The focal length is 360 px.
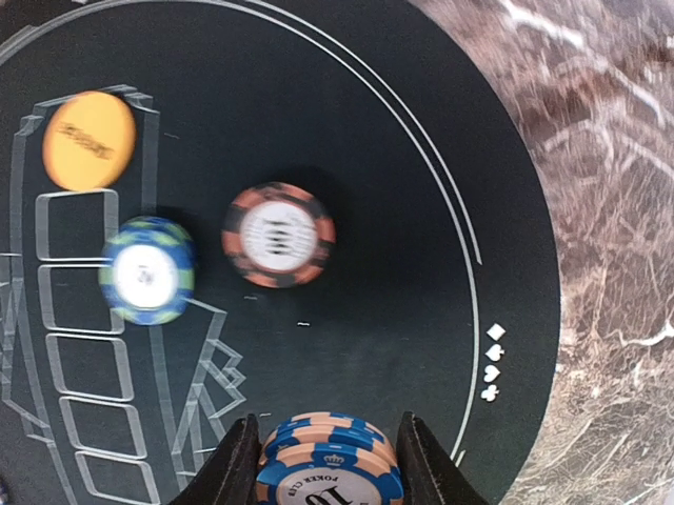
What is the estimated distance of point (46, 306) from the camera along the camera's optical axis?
0.145 meters

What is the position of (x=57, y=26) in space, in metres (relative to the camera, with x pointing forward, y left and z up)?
(0.136, 0.153, 0.129)

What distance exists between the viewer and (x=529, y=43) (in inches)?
6.10

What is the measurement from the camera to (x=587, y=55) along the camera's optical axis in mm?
157

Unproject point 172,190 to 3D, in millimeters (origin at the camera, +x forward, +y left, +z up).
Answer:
(147, 68, 27)

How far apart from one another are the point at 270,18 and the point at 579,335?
23.1 cm

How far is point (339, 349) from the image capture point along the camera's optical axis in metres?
0.155

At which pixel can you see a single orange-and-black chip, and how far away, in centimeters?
[278, 235], 13.7 centimeters

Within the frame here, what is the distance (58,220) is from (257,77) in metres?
0.119

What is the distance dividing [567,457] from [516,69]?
234 millimetres

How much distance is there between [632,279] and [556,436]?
106 mm

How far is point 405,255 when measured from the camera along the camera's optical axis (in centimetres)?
15.4

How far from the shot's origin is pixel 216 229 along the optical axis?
0.149 metres

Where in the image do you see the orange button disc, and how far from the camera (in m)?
(90, 139), 0.141 m

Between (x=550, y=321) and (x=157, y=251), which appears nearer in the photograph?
(x=157, y=251)

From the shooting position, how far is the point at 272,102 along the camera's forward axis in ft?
0.483

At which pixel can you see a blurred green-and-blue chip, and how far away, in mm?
(147, 268), 135 mm

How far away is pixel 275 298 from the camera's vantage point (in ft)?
0.498
